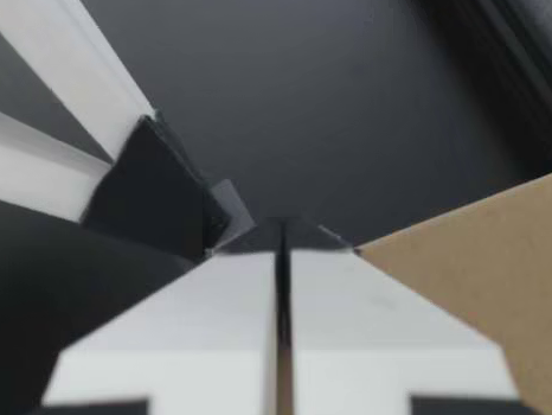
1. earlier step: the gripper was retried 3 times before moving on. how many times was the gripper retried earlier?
3 times
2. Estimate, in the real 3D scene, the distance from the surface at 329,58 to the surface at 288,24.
0.024 m
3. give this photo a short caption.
a pale two-fingered gripper reaches over a dark surface near a black object with white strips.
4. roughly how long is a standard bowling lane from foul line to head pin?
it's about 60 feet, or a little over 18 metres.
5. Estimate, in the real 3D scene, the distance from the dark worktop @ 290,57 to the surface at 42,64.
0.217 m
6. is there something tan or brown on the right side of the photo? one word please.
yes
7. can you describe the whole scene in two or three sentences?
two white gripper fingers with dark tips point up from the bottom of the frame over a dark, smooth surface. on the left there's a black angular piece with two white strips running out to the edge. a flat tan, cardboard-like panel fills the lower right corner.
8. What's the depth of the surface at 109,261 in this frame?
0.279 m
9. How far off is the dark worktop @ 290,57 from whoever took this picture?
0.330 m
